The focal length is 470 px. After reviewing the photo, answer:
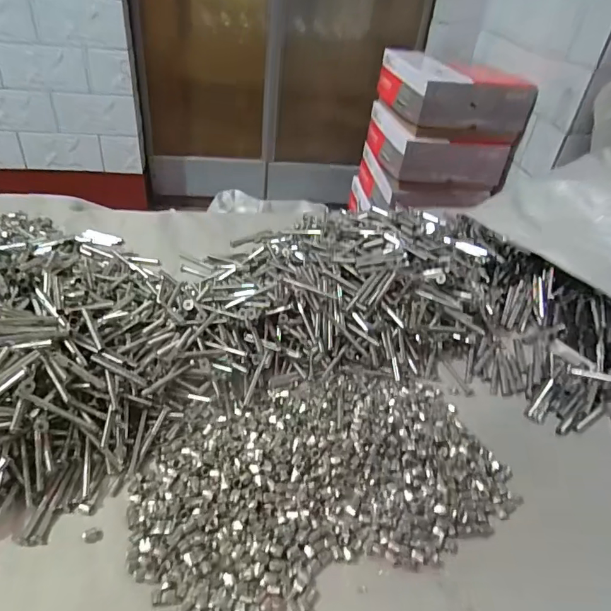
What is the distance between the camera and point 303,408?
0.547 meters

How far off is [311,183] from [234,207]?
1.018ft

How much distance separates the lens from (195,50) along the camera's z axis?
1.505m

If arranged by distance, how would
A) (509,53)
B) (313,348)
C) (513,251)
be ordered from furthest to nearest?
1. (509,53)
2. (513,251)
3. (313,348)

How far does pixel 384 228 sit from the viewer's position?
72.5cm

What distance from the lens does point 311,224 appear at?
776mm

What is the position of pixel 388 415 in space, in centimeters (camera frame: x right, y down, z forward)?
(9.3, 12.5, 53.6)

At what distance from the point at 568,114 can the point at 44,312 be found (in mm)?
1126

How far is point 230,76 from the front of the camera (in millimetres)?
1549

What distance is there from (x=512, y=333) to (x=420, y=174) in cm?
69.1

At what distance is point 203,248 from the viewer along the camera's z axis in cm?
81.1

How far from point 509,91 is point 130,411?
1.143 meters

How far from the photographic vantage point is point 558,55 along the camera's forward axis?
3.562ft

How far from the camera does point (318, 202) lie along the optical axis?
1722 mm

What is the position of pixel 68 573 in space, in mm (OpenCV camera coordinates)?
(-204, 230, 396)

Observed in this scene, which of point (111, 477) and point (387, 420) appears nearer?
point (111, 477)

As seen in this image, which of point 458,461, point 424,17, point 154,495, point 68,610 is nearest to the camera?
point 68,610

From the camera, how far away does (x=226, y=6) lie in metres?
1.433

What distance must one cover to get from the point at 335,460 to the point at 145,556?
0.657 ft

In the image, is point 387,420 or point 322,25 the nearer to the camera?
point 387,420

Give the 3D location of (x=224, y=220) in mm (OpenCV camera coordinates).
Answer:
(-155, -163, 885)

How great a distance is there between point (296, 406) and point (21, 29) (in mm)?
1437

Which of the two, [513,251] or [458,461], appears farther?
[513,251]
